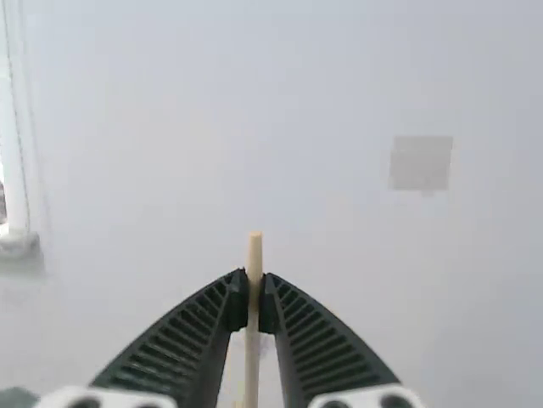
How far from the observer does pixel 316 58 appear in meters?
0.426

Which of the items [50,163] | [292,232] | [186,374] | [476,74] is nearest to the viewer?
[186,374]

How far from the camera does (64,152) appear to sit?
22.89 inches

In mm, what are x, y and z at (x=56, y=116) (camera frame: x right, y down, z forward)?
(-334, -132, 575)

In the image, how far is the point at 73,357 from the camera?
25.58 inches

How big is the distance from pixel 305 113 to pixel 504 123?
201 mm

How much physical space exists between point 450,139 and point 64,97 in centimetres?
52.7

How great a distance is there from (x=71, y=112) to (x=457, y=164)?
0.524m

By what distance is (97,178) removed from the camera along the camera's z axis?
56.6 centimetres

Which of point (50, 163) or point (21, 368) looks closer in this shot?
point (50, 163)

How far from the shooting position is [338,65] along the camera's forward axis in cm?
41.9

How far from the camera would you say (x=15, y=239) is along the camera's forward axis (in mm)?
641

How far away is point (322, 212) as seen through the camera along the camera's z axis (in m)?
0.452

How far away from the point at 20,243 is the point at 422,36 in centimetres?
67.6

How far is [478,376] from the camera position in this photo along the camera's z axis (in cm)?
43.0

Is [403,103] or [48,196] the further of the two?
[48,196]

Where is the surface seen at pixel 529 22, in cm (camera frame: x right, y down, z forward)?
(23.0, -16.8, 35.2)

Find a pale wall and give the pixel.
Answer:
(339, 102)
